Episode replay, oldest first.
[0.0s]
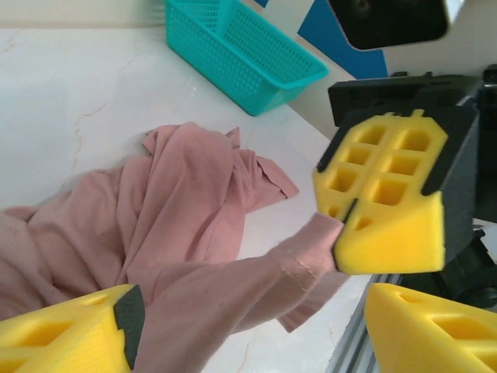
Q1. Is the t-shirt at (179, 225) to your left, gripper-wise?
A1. yes

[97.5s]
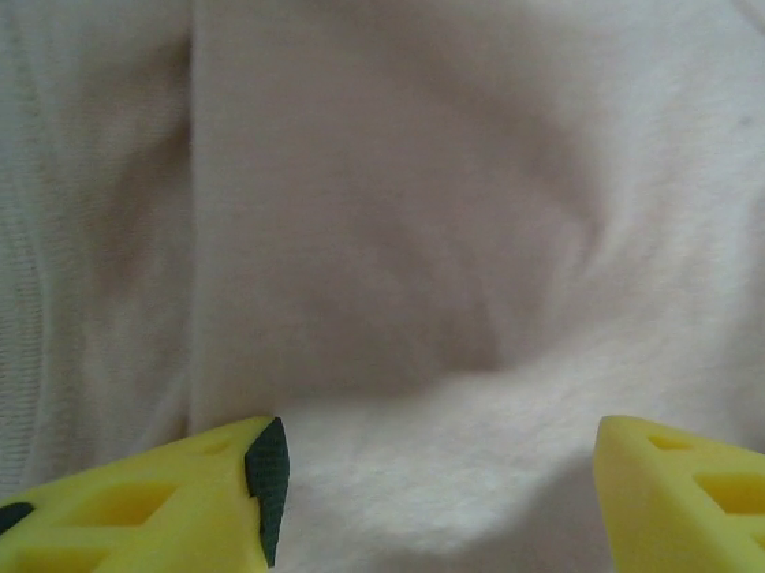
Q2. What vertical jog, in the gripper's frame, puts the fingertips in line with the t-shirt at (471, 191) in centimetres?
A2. Just 3.5 centimeters up.

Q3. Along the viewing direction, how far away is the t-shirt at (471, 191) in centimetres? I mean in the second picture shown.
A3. Somewhere near 10.6 centimeters.

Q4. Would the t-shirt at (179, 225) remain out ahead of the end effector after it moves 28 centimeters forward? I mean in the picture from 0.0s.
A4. no

